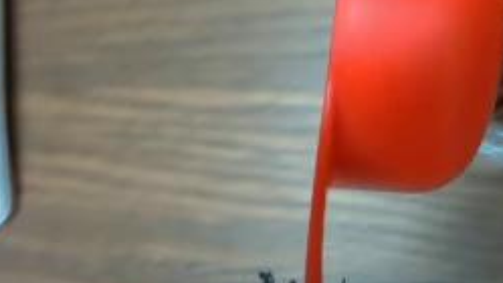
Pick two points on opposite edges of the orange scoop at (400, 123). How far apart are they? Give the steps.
True size ≈ 2.7 cm
Opposite edges: (324, 114), (483, 134)
Size in pixels = √((483 - 324)² + (134 - 114)²) = 160 px
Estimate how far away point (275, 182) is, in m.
0.271
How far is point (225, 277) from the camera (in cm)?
27.5
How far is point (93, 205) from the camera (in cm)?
28.8
